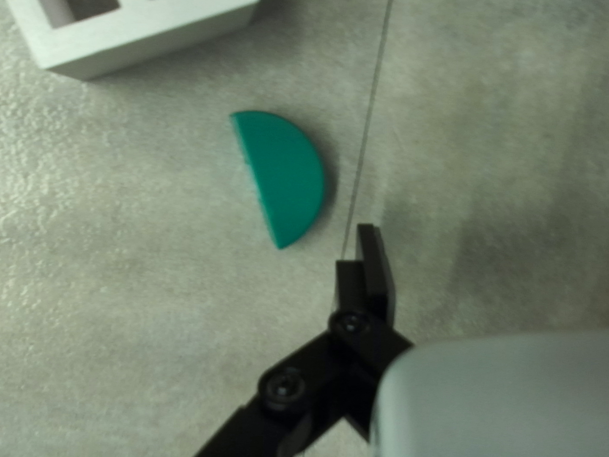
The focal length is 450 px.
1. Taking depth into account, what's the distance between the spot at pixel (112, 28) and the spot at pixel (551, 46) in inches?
7.1 inches
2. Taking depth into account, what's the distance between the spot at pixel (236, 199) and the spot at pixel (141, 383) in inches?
3.4 inches
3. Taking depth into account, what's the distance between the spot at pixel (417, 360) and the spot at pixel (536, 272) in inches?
6.8 inches
